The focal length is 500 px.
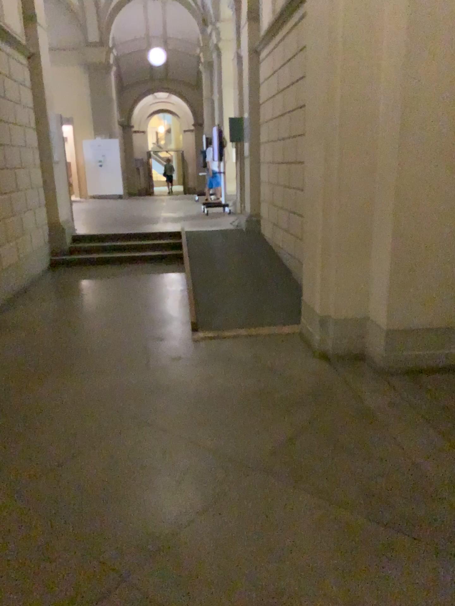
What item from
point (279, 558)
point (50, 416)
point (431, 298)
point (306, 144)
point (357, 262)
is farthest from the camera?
point (306, 144)

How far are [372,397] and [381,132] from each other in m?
1.73

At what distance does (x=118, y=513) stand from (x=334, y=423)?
1.31 metres

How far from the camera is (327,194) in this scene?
362cm

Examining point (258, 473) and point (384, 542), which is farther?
point (258, 473)

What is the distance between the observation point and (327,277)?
12.3ft

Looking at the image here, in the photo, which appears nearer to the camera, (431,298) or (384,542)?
(384,542)

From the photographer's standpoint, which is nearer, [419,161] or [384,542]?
[384,542]

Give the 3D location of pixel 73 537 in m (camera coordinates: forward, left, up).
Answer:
(2.06, 0.63, -0.99)

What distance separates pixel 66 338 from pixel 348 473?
2.85 metres

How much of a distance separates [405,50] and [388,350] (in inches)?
78.1

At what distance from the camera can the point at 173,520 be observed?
213 centimetres

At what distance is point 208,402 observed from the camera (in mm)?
3182

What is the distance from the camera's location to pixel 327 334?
12.7ft

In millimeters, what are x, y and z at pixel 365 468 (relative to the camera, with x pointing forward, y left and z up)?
(2453, -679, -846)

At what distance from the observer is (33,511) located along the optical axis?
7.28 feet

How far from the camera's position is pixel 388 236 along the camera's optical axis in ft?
11.1

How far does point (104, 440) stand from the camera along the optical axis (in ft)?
9.10

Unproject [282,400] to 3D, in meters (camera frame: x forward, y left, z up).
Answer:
(3.19, -0.35, -0.66)

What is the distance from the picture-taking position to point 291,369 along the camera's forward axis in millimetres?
3658

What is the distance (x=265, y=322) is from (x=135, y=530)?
282 cm

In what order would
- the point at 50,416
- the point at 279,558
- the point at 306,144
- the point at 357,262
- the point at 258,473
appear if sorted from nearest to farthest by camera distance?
the point at 279,558, the point at 258,473, the point at 50,416, the point at 357,262, the point at 306,144

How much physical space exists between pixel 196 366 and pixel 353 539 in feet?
6.39
